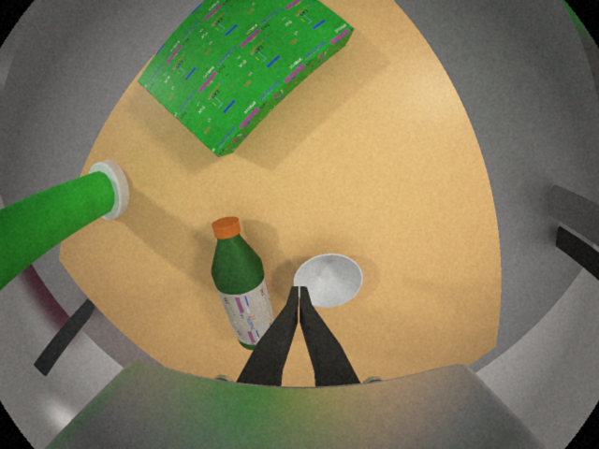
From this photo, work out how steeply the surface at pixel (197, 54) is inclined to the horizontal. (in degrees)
about 0 degrees
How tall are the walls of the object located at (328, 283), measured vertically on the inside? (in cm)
about 2.8 centimetres
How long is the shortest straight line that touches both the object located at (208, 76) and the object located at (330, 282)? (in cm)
about 14.2 centimetres
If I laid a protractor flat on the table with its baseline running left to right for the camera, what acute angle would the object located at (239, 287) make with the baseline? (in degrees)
about 85 degrees
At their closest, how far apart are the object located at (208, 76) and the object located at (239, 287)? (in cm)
about 6.8 centimetres
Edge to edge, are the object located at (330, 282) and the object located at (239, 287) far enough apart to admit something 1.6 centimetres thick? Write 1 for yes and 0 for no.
1
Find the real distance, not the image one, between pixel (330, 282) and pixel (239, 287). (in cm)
about 12.3 centimetres
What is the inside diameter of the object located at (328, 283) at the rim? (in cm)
about 8.0 centimetres
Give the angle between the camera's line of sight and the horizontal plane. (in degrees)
about 67 degrees
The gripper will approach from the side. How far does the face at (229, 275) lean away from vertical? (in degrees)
about 63 degrees
